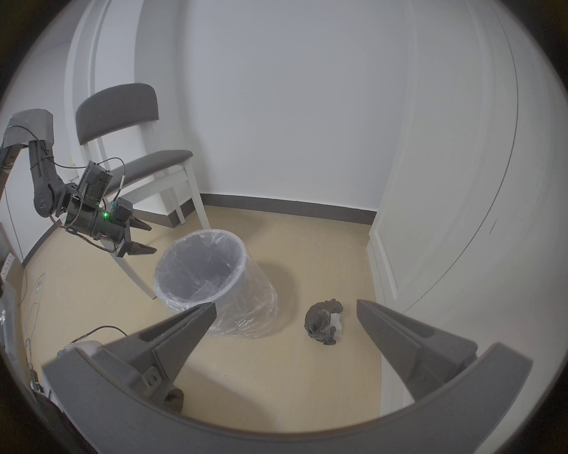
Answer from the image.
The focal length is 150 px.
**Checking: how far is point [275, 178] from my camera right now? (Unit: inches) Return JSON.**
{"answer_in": 31.3}

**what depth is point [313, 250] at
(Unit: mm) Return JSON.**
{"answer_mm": 681}

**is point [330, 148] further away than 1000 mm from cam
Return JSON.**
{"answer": false}

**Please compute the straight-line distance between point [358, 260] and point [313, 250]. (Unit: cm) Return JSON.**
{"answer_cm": 20.6}

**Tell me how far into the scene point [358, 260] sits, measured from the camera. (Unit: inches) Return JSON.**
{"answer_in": 24.6}

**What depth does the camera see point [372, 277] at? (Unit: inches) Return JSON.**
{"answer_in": 21.2}

